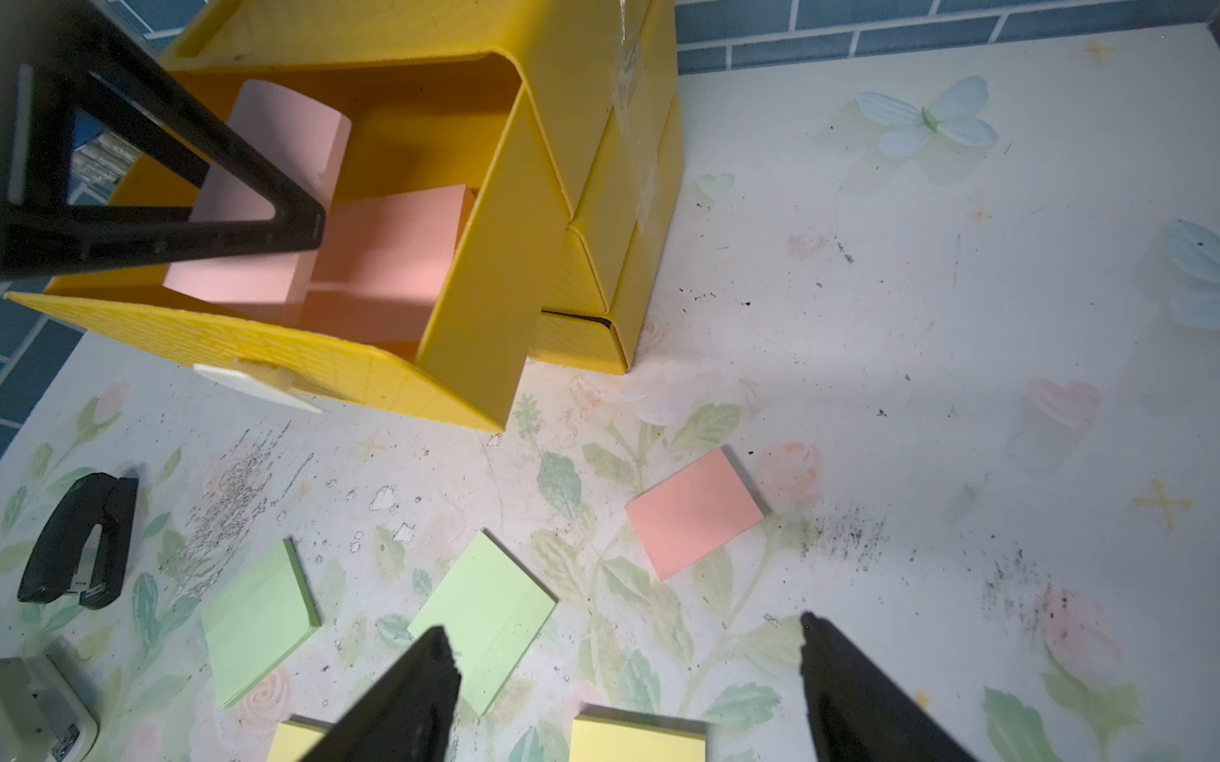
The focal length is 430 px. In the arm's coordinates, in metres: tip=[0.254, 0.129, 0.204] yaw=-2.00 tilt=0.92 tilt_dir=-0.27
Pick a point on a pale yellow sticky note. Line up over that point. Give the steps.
Pale yellow sticky note: pixel (599, 731)
Going straight down, the gripper lands at: (691, 625)
Offset right in the image ≈ -0.056 m
Offset up in the image ≈ -0.052 m
Image right, in the arm's axes = (cos(yaw), sin(yaw)) = (cos(-2.00), sin(-2.00)) = (-0.416, -0.909)
Image up, in the arm's axes = (-sin(yaw), cos(yaw)) = (0.909, -0.416)
Move = offset right × image right + offset up × image up = -0.056 × (-0.416, -0.909) + (-0.052) × (0.909, -0.416) = (-0.024, 0.073) m
Target = tip + move = (0.254, 0.129) + (-0.024, 0.073) = (0.230, 0.202) m
Length of the move = √((-0.024)² + 0.073²) = 0.077 m
Lined up already (within 0.02 m)? 0.077 ≥ 0.02, so no
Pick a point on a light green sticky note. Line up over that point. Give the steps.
Light green sticky note: pixel (489, 607)
Going straight down, the gripper lands at: (691, 625)
Offset right in the image ≈ -0.135 m
Offset up in the image ≈ 0.009 m
Image right, in the arm's axes = (cos(yaw), sin(yaw)) = (cos(-2.00), sin(-2.00)) = (-0.416, -0.909)
Image up, in the arm's axes = (-sin(yaw), cos(yaw)) = (0.909, -0.416)
Move = offset right × image right + offset up × image up = -0.135 × (-0.416, -0.909) + 0.009 × (0.909, -0.416) = (0.064, 0.119) m
Target = tip + move = (0.254, 0.129) + (0.064, 0.119) = (0.318, 0.248) m
Length of the move = √(0.064² + 0.119²) = 0.135 m
Lined up already (within 0.02 m)? 0.135 ≥ 0.02, so no
